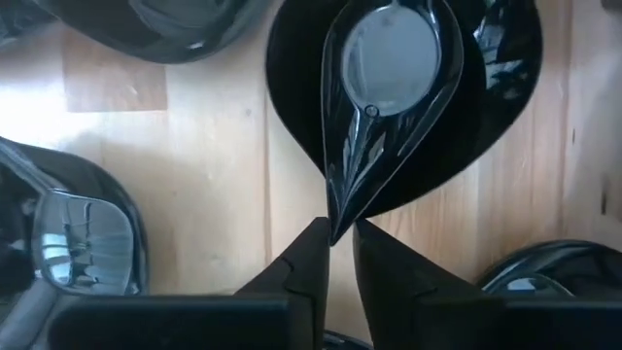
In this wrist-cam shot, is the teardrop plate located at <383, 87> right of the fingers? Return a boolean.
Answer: True
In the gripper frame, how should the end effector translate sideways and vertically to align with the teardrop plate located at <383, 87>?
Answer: 1.3 cm right, 4.6 cm up.
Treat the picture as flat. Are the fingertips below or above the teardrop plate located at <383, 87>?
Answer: Below.
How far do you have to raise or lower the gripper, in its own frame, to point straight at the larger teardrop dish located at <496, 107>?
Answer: 4.0 cm up.
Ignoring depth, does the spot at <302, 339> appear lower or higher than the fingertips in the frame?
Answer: Lower.
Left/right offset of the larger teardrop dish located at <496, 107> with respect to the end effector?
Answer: 5.2 cm right.
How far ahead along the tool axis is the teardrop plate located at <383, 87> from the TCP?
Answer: 1.2 cm.
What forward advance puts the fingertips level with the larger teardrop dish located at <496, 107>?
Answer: 1.2 cm.
